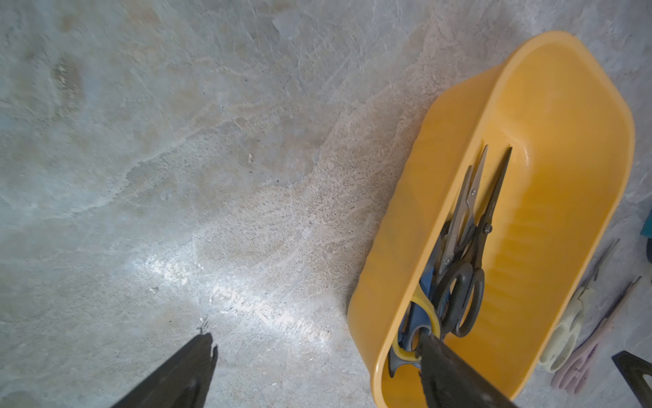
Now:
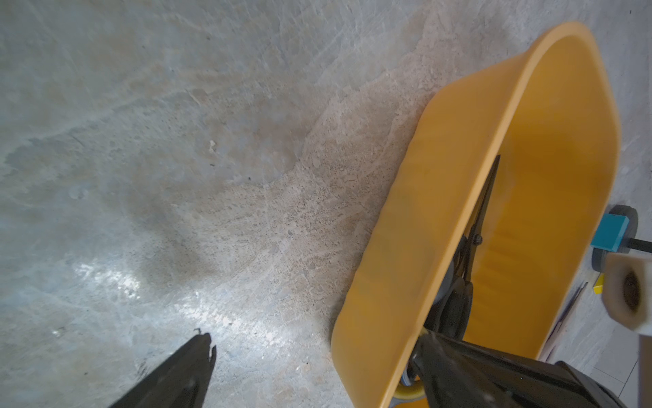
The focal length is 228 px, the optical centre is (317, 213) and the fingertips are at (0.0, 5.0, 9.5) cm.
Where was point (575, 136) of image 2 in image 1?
[585, 125]
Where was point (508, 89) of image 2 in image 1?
[484, 97]
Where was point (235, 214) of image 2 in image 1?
[268, 209]
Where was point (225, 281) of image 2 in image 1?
[261, 260]
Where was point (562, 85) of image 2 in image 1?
[560, 81]
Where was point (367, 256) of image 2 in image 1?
[376, 243]
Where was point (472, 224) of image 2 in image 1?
[482, 214]
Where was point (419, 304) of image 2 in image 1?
[407, 285]
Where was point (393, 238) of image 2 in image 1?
[396, 226]
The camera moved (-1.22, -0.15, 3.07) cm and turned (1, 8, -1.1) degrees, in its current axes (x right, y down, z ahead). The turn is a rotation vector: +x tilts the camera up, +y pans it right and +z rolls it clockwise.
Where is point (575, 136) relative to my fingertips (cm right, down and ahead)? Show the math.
Match in image 1: (585, 125)
Lens distortion: small
With the camera's turn undone = (585, 125) rotated by (-1, -8, 1.1) degrees = (520, 145)
Shift in x = 520 - 575 = -55 px
Pixels from centre = 520 - 317 = 203 px
Depth = (focal length × move right - pixels from centre × move ahead) / shift = (228 × (-1.22) - 203 × 3.07) / (-55) = (-278.16 - 623.21) / (-55) = -901.37 / (-55) = 16.4 cm
Right of the camera ≈ 18.5 cm
Down from the camera ≈ -5.2 cm
Offset = (right, down, depth) - fingertips = (18.5, -5.2, 16.4) - (0.0, 5.0, 9.5) = (18.5, -10.2, 6.9) cm
Would the fingertips close on that exact spot? no
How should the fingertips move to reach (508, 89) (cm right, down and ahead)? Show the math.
Match in image 1: (484, 97)
Lens distortion: small
With the camera's turn undone = (484, 97) rotated by (-1, -8, 1.1) degrees = (440, 114)
Shift in x = 440 - 508 = -68 px
Pixels from centre = 440 - 317 = 123 px
Depth = (focal length × move right - pixels from centre × move ahead) / shift = (228 × (-1.22) - 123 × 3.07) / (-68) = (-278.16 - 377.61) / (-68) = -655.77 / (-68) = 9.6 cm
Right of the camera ≈ 8.1 cm
Down from the camera ≈ -4.9 cm
Offset = (right, down, depth) - fingertips = (8.1, -4.9, 9.6) - (0.0, 5.0, 9.5) = (8.1, -9.9, 0.1) cm
Would the fingertips close on that exact spot? no
